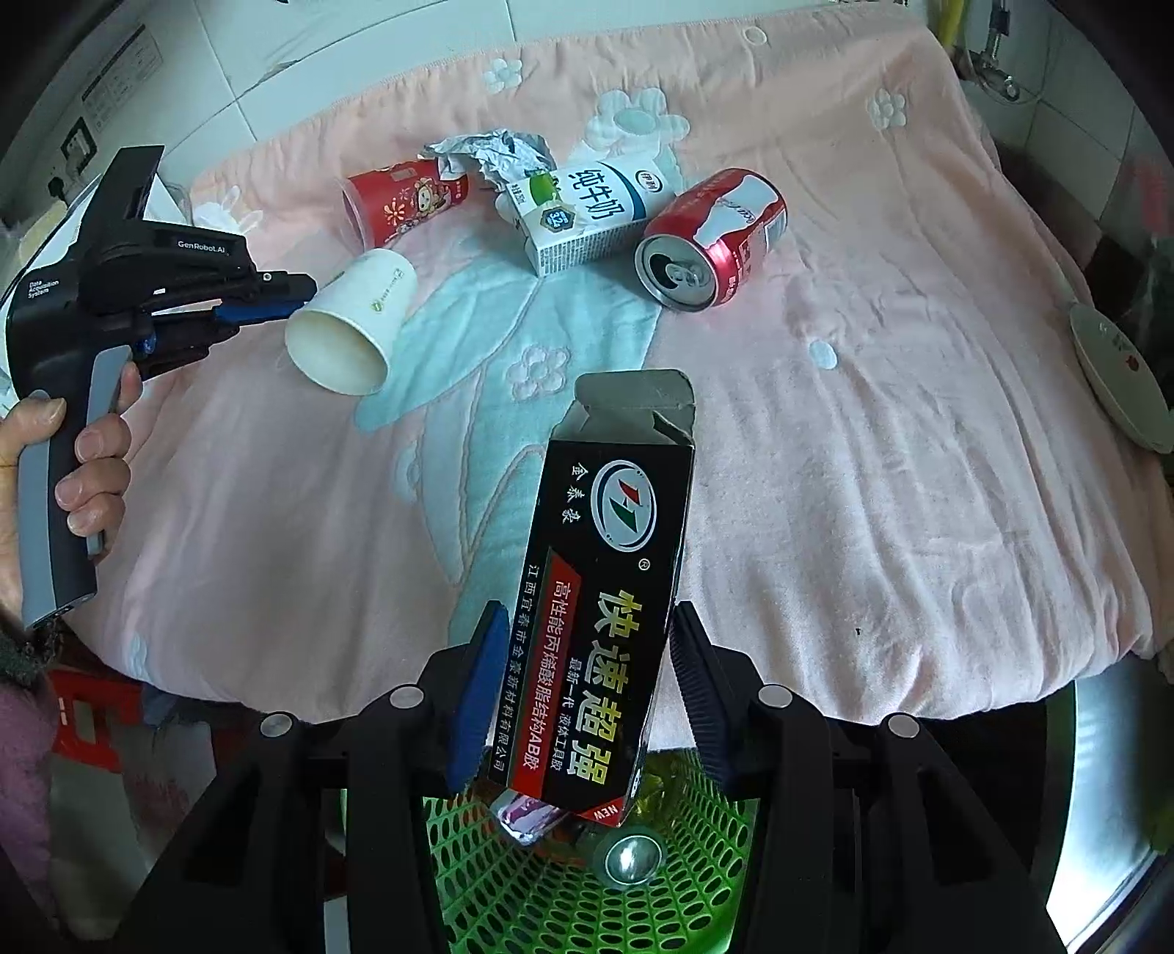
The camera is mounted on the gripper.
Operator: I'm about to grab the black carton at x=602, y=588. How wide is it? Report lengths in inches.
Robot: 1.6 in
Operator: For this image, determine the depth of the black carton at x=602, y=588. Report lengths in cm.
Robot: 10.9 cm
